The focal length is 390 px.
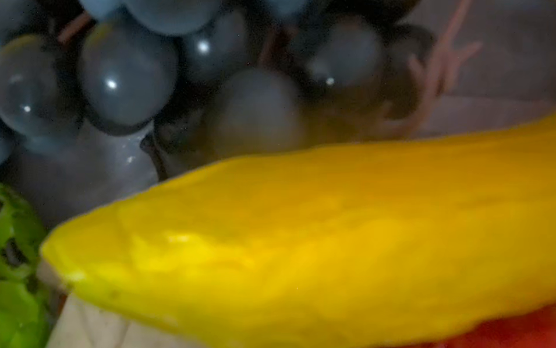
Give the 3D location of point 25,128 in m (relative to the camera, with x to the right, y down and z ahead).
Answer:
(-0.049, -0.008, 0.066)

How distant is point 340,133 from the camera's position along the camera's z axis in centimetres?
8.3

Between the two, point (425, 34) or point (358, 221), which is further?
point (425, 34)

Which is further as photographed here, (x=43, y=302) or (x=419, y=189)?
(x=43, y=302)

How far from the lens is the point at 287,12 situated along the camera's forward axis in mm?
73

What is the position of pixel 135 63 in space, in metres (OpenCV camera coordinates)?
(-0.025, -0.018, 0.065)

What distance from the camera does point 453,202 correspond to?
0.06m

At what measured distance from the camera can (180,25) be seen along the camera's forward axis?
63 mm

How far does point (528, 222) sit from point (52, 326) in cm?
9.2

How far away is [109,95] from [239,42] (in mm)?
25

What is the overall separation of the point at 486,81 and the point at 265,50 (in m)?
0.07

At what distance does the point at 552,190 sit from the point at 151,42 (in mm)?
63

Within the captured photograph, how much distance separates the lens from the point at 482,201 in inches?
2.50

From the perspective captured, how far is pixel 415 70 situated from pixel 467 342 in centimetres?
4.6

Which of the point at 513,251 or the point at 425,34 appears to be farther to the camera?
the point at 425,34

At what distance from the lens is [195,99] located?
0.08 meters

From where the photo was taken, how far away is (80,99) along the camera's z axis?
70mm

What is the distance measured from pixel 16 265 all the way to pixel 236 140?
2.29 inches

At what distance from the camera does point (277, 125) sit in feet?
0.24

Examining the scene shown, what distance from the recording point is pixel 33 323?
7.7 cm

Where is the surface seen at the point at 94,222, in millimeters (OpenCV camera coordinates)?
(-24, 6, 48)
